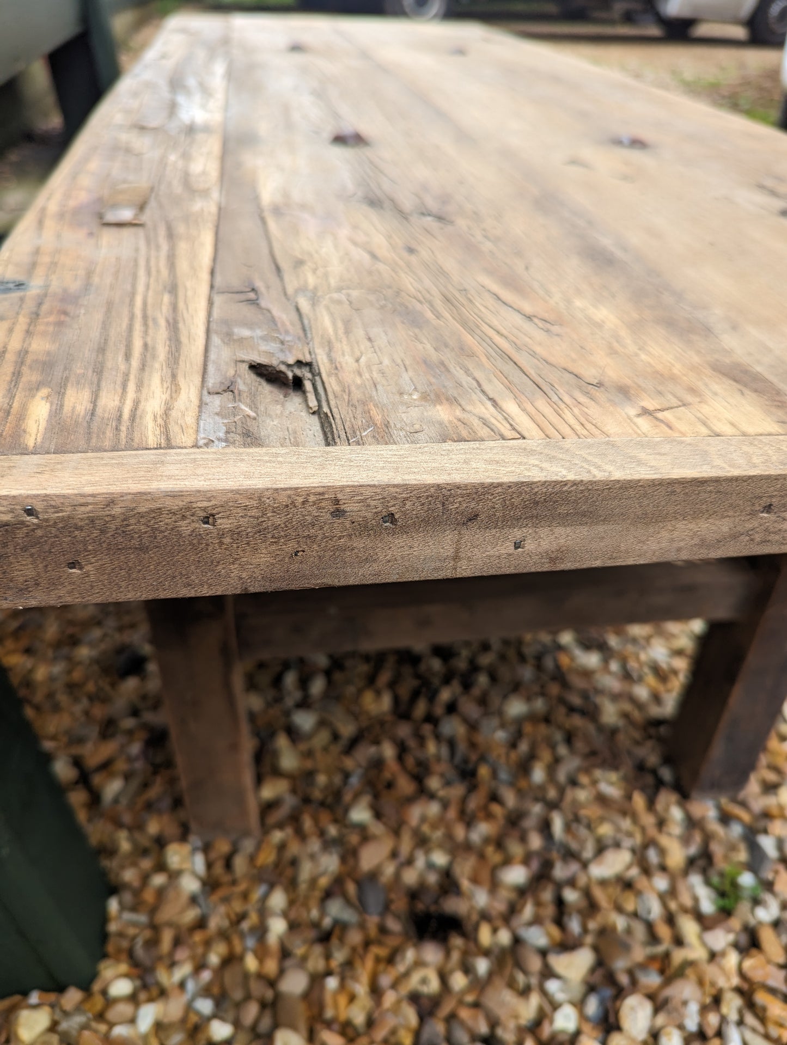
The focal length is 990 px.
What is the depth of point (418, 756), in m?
1.163
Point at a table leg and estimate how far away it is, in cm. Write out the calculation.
Position in the image: (206, 713)
Edges: (187, 600), (229, 834)
Apparent size = sqrt((229 - 187)**2 + (834 - 600)**2) = 238 px
Actual size ~ 22.5 cm
Distance = focal length * actual size / apparent size = 990 * 22.5 / 238 = 93.6 cm
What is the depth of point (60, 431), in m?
0.644
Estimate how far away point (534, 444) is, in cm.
65.8
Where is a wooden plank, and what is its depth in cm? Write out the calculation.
Position in the image: (490, 605)
Edges: (239, 626), (758, 584)
Apparent size = sqrt((758 - 239)**2 + (626 - 584)**2) = 521 px
Actual size ~ 51.0 cm
Distance = focal length * actual size / apparent size = 990 * 51.0 / 521 = 96.9 cm
